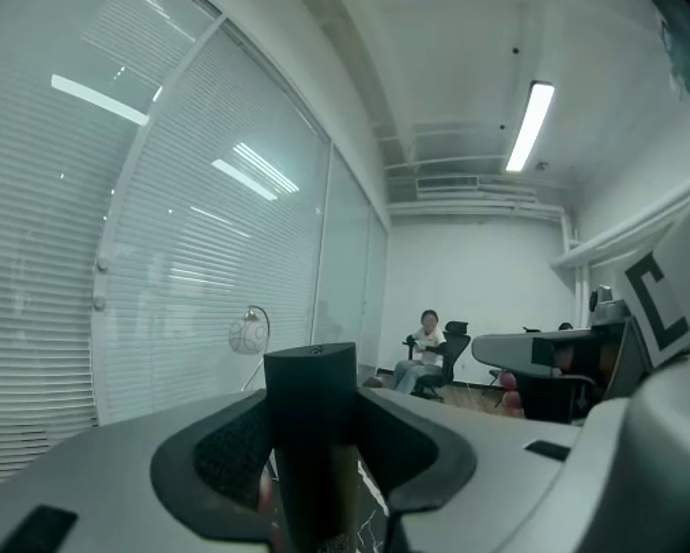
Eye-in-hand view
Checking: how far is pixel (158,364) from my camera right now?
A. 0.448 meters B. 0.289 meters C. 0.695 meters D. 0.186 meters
A
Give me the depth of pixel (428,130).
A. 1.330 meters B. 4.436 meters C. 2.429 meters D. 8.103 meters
C
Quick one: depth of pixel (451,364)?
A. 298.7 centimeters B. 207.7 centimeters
B
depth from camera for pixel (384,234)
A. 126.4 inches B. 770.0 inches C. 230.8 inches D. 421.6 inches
A
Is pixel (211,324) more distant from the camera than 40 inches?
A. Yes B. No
B
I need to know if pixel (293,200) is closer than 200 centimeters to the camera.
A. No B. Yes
B
